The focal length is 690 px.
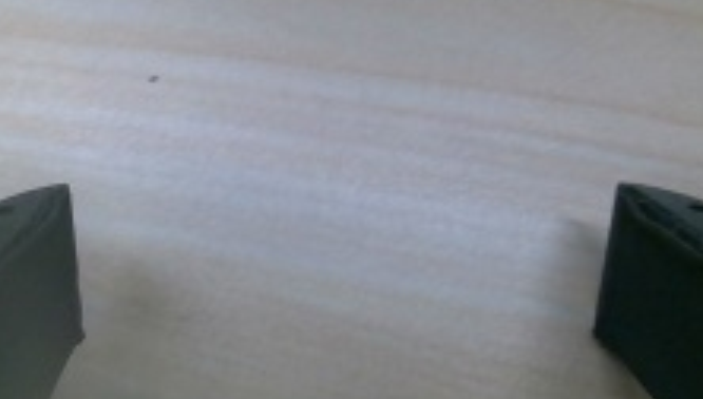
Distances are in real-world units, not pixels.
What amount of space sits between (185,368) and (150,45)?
0.058 metres

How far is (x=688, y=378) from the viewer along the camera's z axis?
8.0 cm

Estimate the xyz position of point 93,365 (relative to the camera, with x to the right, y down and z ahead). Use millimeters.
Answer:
(-43, 28, 111)

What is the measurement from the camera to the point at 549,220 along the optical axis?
11.6 cm

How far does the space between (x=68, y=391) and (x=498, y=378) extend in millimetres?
69

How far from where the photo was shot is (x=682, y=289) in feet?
0.262

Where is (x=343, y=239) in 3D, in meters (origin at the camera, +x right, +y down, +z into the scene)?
(-0.002, 0.007, 0.116)

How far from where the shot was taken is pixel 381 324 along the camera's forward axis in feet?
0.369

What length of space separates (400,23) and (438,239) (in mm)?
39

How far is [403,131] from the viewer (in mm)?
119

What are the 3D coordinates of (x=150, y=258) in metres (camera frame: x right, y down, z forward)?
(-0.034, 0.010, 0.115)

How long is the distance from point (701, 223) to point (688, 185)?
4.0 centimetres

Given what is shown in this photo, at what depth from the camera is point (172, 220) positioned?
11.6 cm

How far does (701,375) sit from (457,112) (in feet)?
0.187

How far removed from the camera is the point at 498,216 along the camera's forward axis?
116 millimetres

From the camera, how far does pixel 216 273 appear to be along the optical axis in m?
0.114

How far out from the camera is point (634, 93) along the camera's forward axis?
12.0 cm
